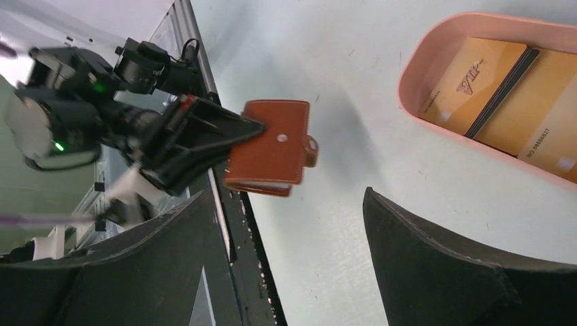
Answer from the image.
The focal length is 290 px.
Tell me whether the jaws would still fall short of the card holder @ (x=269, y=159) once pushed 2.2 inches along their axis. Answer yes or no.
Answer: Yes.
